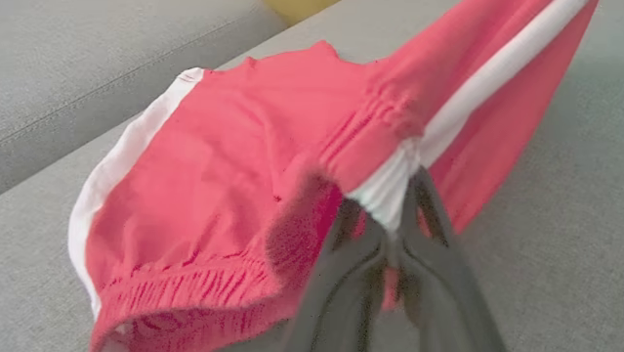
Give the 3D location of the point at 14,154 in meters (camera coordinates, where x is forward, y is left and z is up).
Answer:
(0.521, 0.293, 0.023)

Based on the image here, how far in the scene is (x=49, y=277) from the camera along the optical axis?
0.276 meters

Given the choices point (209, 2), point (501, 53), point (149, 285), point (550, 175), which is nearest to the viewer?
point (501, 53)

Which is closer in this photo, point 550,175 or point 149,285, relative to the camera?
point 149,285

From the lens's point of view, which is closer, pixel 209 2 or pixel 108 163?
pixel 108 163

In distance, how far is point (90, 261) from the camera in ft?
0.788

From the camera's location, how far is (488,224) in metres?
0.241

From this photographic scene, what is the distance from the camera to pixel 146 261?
23.0 cm

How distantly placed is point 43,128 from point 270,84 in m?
0.299

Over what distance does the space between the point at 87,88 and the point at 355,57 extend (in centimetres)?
31.7

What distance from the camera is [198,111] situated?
0.358 meters

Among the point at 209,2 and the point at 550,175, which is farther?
the point at 209,2

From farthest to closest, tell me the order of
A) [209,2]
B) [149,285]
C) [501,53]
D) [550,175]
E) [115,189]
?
[209,2], [115,189], [550,175], [149,285], [501,53]

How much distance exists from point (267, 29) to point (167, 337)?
1.841 feet

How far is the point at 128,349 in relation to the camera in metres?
0.221

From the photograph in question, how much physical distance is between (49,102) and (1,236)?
26.6cm

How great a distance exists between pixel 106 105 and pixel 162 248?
0.386 m

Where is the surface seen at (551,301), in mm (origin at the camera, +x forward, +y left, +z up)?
(206, -108, -57)

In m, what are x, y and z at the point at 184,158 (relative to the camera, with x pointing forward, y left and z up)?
(0.306, 0.076, 0.011)

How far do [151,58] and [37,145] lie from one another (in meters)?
0.157

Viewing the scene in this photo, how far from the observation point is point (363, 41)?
1.482ft

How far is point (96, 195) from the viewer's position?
11.34 inches

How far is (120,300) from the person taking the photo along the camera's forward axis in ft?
0.684
